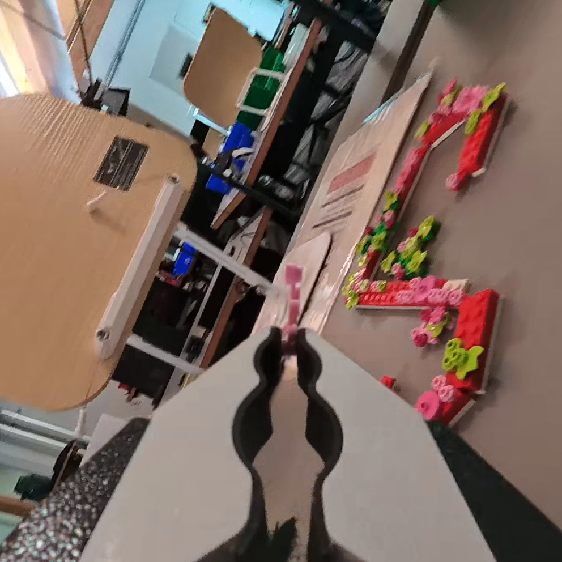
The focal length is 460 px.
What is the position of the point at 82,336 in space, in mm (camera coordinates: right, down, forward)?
(-190, 58, 435)

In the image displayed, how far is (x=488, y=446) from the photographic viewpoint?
176mm

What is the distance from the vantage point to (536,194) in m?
0.233

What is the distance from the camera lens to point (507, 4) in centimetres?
37.4

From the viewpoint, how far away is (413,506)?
0.070 m

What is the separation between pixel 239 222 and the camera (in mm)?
2736

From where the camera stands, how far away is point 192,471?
0.077m

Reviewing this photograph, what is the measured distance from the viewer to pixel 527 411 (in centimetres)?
16.9

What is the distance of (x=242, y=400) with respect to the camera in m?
0.098

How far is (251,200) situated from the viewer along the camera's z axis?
2303 millimetres
